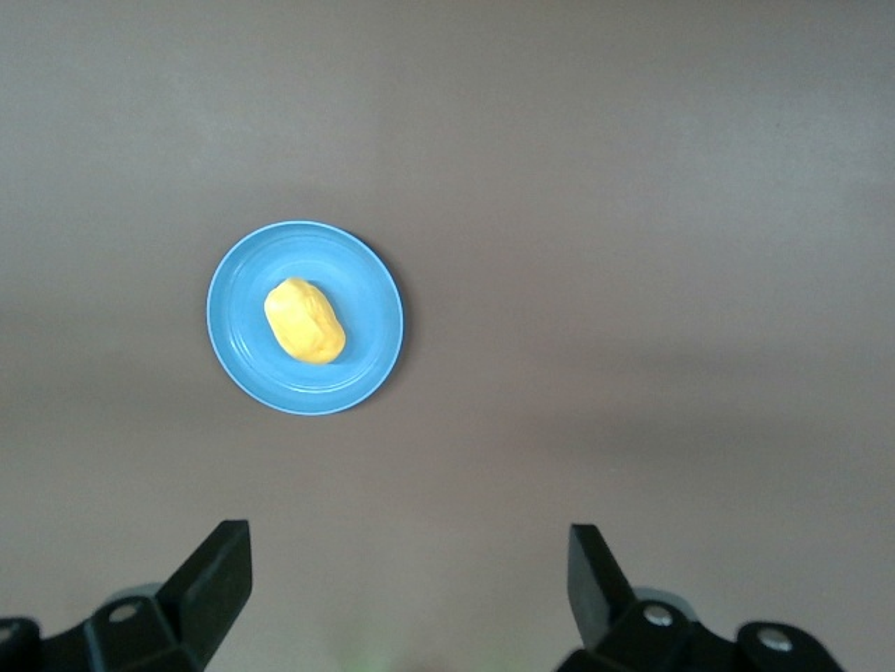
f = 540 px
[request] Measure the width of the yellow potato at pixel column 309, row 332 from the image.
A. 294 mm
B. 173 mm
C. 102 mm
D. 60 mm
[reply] D
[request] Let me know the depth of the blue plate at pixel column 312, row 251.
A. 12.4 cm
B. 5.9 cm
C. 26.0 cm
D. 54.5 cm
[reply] D
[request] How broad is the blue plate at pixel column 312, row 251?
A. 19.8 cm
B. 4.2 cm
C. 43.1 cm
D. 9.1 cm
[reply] A
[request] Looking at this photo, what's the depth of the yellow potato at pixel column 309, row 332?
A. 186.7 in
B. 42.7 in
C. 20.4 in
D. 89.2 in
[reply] C
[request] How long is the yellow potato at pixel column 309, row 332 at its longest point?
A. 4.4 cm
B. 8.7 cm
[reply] B
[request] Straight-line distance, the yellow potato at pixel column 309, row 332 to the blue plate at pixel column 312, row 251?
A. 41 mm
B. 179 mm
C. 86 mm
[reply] C
